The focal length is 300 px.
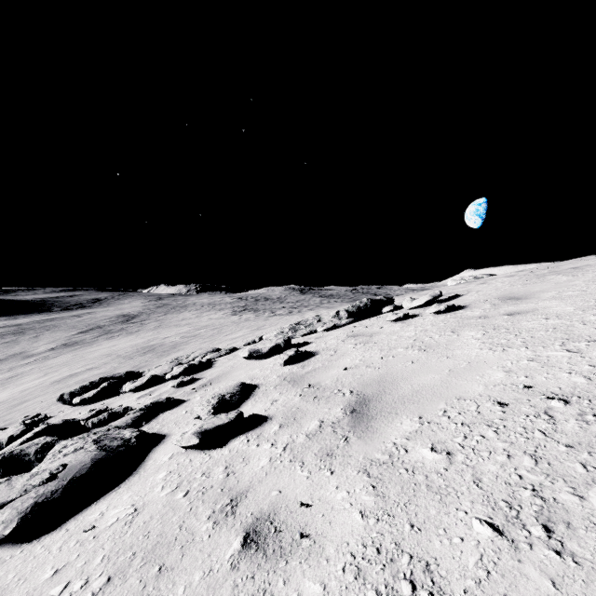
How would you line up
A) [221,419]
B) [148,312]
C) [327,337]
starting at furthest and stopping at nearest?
[148,312], [327,337], [221,419]

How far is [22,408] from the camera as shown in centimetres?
1062

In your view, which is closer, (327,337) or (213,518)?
(213,518)

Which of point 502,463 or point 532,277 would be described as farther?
point 532,277

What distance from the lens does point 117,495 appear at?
2.58 m

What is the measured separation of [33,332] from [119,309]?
27433 mm

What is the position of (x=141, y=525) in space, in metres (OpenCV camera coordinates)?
(-1.08, 1.57, 2.05)

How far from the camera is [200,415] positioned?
3836 mm

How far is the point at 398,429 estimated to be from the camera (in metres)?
2.21

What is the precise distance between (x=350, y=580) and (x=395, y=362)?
267cm

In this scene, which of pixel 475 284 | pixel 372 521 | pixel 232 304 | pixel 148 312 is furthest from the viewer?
pixel 232 304

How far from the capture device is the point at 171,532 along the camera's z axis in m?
1.88

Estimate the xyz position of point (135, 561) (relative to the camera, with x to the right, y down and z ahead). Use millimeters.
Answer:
(-945, 1530, 1733)

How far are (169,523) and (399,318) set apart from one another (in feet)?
18.8

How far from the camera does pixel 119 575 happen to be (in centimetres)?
167

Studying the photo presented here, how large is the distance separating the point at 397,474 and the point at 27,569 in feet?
8.22

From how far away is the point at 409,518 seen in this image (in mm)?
1432

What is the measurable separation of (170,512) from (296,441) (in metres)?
1.02

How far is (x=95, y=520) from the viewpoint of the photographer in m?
2.31

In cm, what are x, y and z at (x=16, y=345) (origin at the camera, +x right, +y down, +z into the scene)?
(-3202, 535, 3388)

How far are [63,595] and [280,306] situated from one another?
4948 centimetres

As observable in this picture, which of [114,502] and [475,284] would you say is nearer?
[114,502]

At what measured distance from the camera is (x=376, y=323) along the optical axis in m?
6.97
